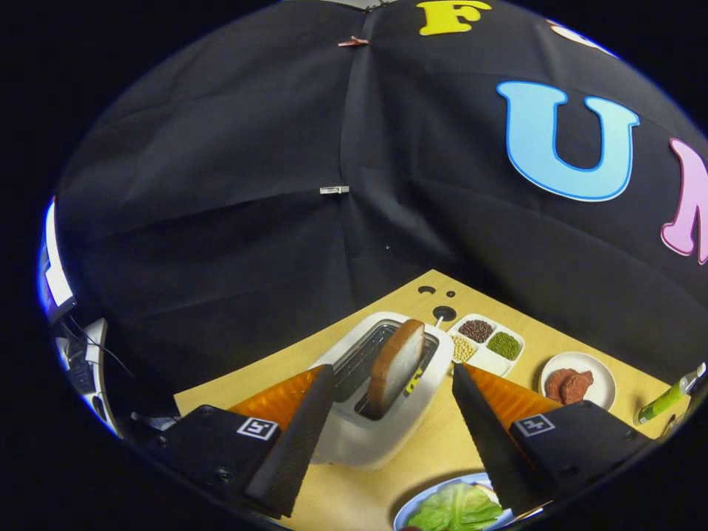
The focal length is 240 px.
Between the surface at (x=450, y=287) and the light wooden tabletop at (x=543, y=342), the distance is 305mm.
The camera sees the light wooden tabletop at (x=543, y=342) at a depth of 390mm.
The range from the camera to the white two-slot toaster at (x=375, y=428) is 163mm.
From where the picture was taken, the surface at (x=494, y=108) is about 383mm away.
As the crow flies, the white two-slot toaster at (x=375, y=428) to the white compartment tray at (x=493, y=361) is 314mm.
Comparing how far the surface at (x=533, y=147) and the surface at (x=204, y=172) are from the camera, the nearer is the surface at (x=533, y=147).
